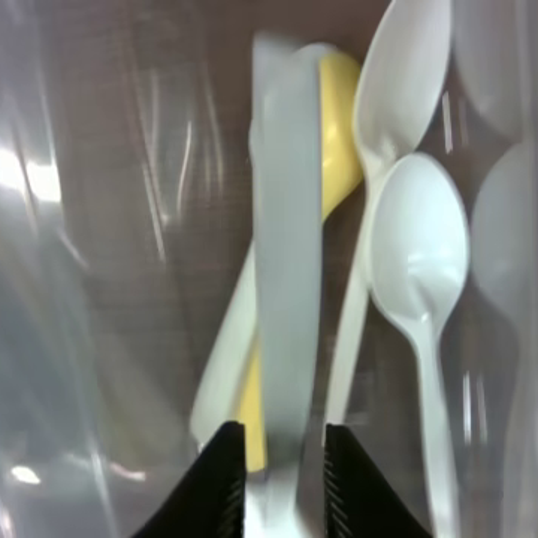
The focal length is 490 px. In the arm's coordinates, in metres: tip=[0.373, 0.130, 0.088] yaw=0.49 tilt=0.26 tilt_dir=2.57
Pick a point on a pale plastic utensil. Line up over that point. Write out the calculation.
Pale plastic utensil: pixel (419, 232)
Spot straight below the gripper: (315, 314)
Offset right in the image: about 0.034 m
Offset up in the image: about 0.033 m
Image right, in the arm's axes = (cos(yaw), sin(yaw)) = (cos(0.49), sin(0.49)) = (0.882, 0.471)
Image up, in the arm's axes = (-sin(yaw), cos(yaw)) = (-0.471, 0.882)
Move = offset right * image right + offset up * image up = 0.034 * (0.882, 0.471) + 0.033 * (-0.471, 0.882) = (0.014, 0.045) m
New position = tip + move = (0.373, 0.130) + (0.014, 0.045) = (0.387, 0.175) m
Length of the move = sqrt(0.014^2 + 0.045^2) = 0.047 m
Already lined up (within 0.02 m)? 0.047 >= 0.02, so no
